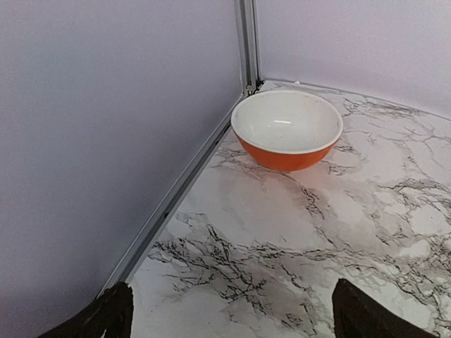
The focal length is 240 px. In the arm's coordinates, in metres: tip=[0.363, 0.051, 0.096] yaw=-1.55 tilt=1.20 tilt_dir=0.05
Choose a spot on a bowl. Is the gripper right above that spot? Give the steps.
Bowl: pixel (287, 128)
Spot straight below the gripper: (243, 323)
Offset right in the image ~ 0.062 m
Offset up in the image ~ 0.204 m
Image right, in the arm's axes = (cos(yaw), sin(yaw)) = (cos(-1.55), sin(-1.55)) = (0.021, -1.000)
Image up, in the arm's axes = (-sin(yaw), cos(yaw)) = (1.000, 0.021)
Move = offset right * image right + offset up * image up = 0.062 * (0.021, -1.000) + 0.204 * (1.000, 0.021) = (0.205, -0.058) m
Goal = tip + move = (0.363, 0.051) + (0.205, -0.058) = (0.568, -0.007) m
Length of the move = sqrt(0.205**2 + (-0.058)**2) = 0.213 m
Lined up (within 0.02 m)? 0.213 >= 0.02, so no
